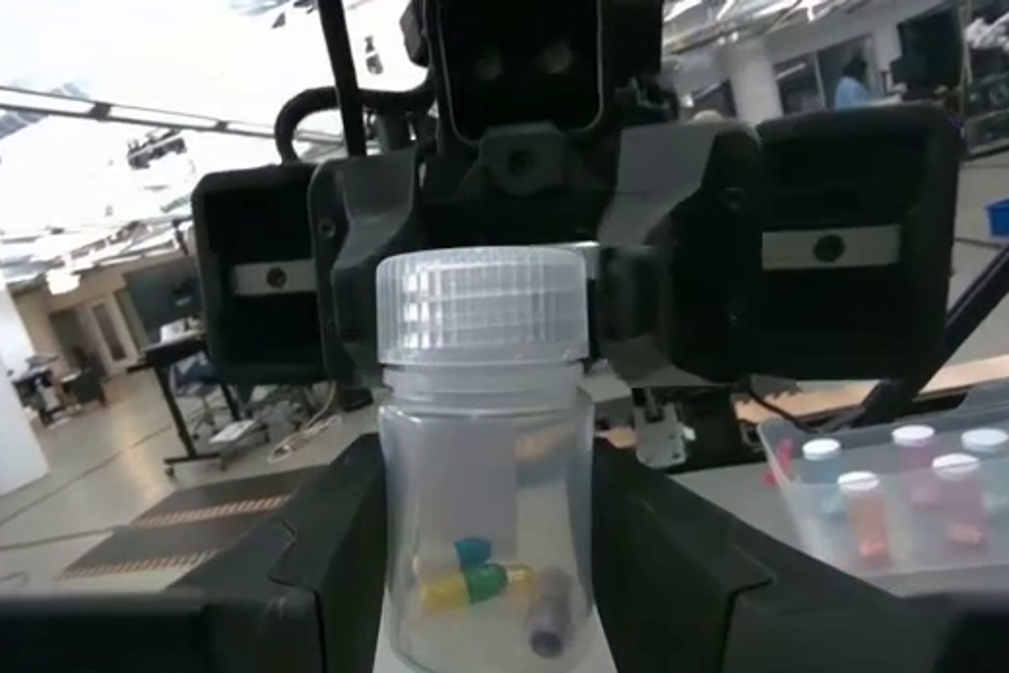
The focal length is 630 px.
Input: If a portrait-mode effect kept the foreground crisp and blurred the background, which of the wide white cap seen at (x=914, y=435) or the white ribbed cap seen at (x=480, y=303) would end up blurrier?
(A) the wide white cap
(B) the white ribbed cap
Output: (A) the wide white cap
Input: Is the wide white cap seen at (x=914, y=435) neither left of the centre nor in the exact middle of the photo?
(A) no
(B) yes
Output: (B) yes
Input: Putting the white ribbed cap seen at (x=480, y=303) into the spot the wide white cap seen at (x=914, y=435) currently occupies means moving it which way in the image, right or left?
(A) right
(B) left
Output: (A) right
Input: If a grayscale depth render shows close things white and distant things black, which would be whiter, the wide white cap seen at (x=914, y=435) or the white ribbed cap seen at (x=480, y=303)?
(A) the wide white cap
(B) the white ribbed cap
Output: (B) the white ribbed cap
